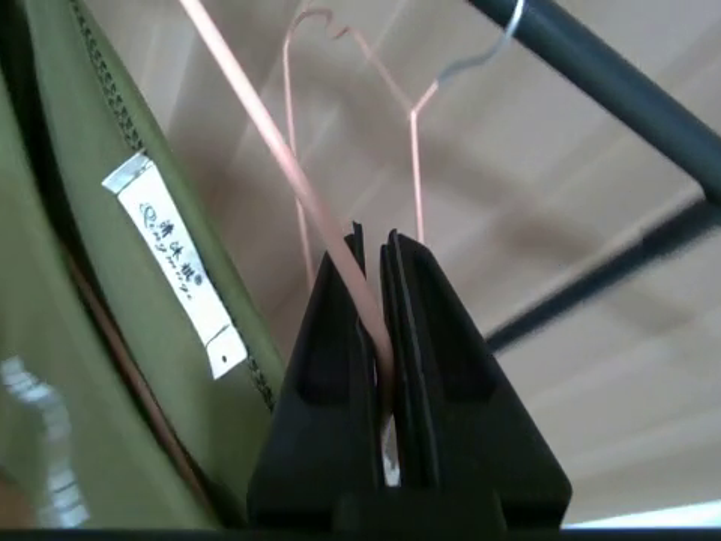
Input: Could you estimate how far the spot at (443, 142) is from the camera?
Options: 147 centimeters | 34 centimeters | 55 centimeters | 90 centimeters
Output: 55 centimeters
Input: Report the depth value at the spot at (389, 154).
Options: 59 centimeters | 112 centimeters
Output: 59 centimeters
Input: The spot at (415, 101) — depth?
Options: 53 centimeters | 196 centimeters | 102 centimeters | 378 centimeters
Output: 53 centimeters
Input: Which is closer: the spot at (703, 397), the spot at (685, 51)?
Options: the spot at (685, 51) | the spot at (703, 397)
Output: the spot at (685, 51)
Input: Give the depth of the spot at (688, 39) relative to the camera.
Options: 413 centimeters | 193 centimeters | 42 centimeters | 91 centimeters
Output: 42 centimeters
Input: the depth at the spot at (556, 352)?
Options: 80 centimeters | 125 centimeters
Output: 80 centimeters
